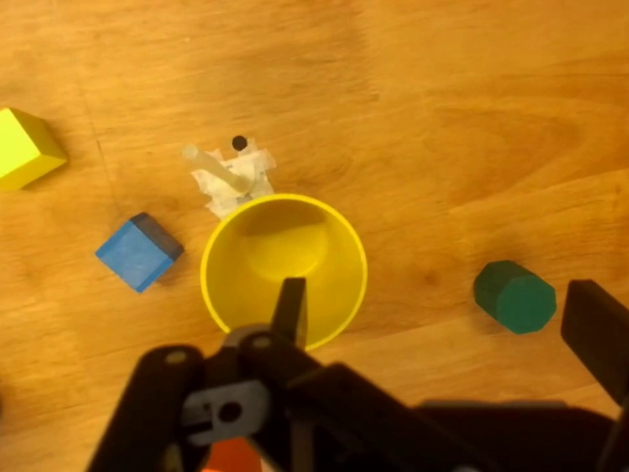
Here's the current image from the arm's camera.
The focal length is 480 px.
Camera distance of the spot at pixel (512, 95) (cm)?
29.8 centimetres

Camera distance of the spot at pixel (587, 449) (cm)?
8.1 centimetres

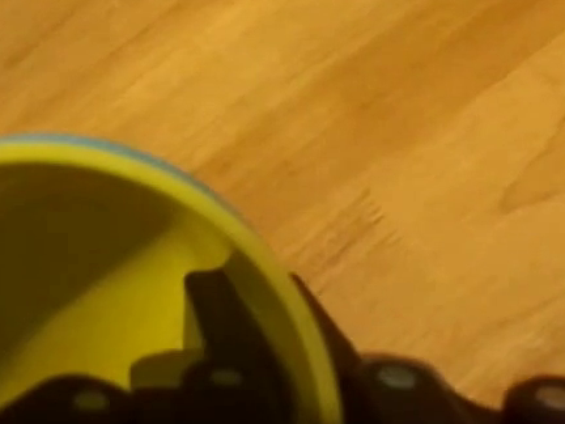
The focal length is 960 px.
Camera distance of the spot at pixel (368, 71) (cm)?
34.6 centimetres

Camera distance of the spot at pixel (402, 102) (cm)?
35.0 centimetres

